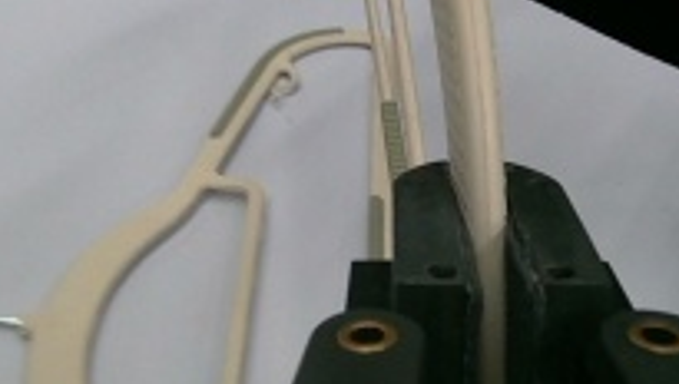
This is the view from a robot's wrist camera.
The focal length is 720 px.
Query: Camera-to-spot at pixel (425, 292) range? Round it. Tell me briefly.
Result: Somewhere near 8 centimeters.
Query: From this vantage point, how far off is the spot at pixel (455, 352)? Round it. Tell me briefly.
Result: Somewhere near 8 centimeters.
Query: Relative to the camera, is the spot at pixel (207, 196) nearer than the spot at pixel (677, 319)? True or false?
Result: false
Query: What distance separates the spot at pixel (81, 84) from the camera? Round it. Answer in a sentence.
Result: The depth is 35 centimeters.
Query: Judging by depth only, is the spot at pixel (329, 180) nearer to the viewer than the spot at pixel (4, 8)? True or false?
Result: true
